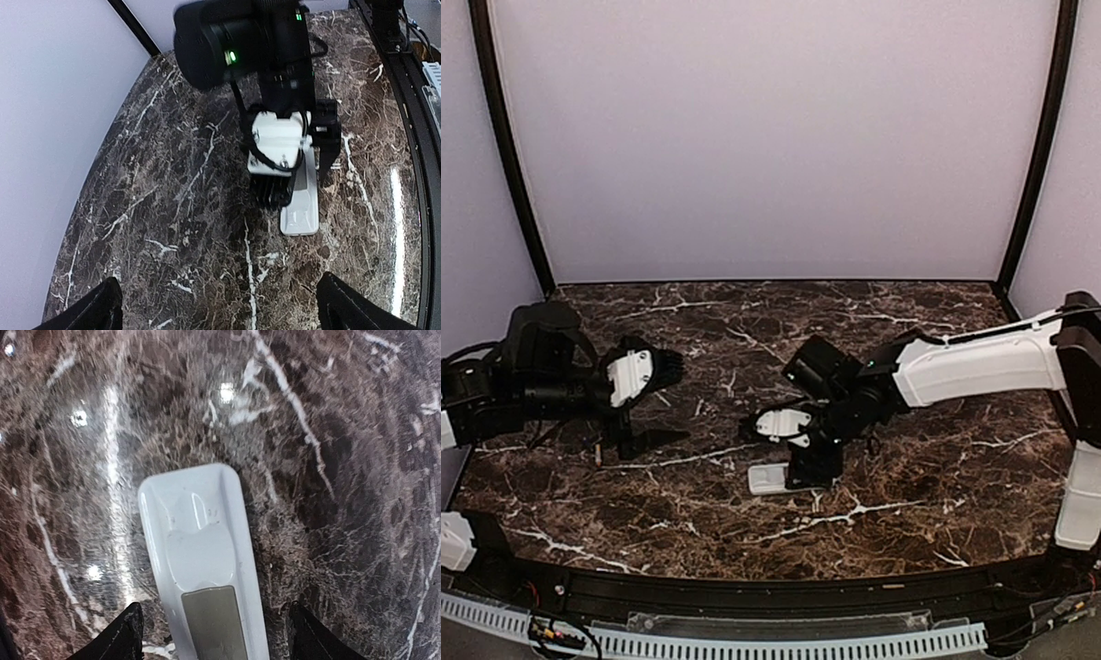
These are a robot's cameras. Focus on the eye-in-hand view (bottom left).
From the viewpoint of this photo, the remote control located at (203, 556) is 10.1 centimeters away.
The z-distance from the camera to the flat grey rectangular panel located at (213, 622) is 9.9 centimeters.
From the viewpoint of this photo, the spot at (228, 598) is 10.0 centimeters away.
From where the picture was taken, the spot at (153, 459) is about 12.1 centimeters away.
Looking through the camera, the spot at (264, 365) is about 12.3 centimeters away.
